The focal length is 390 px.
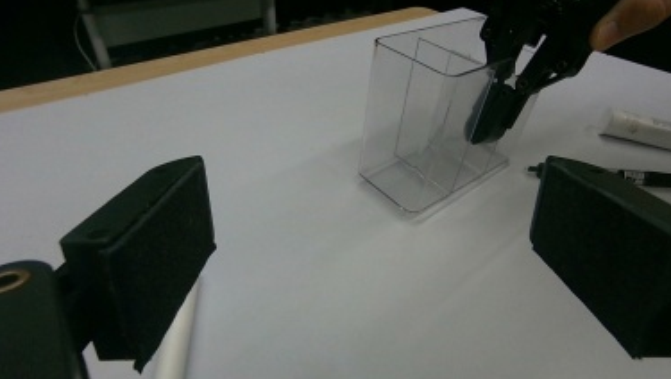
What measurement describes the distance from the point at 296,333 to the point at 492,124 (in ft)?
0.612

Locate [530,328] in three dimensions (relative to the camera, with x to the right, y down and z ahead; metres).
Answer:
(0.107, 0.076, 0.209)

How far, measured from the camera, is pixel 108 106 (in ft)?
1.252

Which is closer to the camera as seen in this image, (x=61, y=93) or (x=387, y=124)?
(x=387, y=124)

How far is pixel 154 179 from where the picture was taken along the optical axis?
0.086 metres

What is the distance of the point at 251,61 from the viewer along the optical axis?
0.474 m

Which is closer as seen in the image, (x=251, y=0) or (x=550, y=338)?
(x=550, y=338)

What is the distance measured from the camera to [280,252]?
0.810 ft

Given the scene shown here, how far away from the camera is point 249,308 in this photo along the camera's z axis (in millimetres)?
216

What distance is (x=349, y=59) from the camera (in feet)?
1.603

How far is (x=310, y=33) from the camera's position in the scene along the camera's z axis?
61.2 cm

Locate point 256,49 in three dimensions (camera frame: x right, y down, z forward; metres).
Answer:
(-0.111, -0.198, 0.552)

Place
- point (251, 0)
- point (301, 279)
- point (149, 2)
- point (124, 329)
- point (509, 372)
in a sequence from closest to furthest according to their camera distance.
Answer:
point (124, 329)
point (509, 372)
point (301, 279)
point (149, 2)
point (251, 0)

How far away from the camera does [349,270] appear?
23.7cm

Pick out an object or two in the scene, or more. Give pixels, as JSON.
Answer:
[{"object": "clear acrylic organiser", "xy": [417, 120]}]

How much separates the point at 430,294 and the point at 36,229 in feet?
0.837

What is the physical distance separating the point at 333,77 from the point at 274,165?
0.580 feet
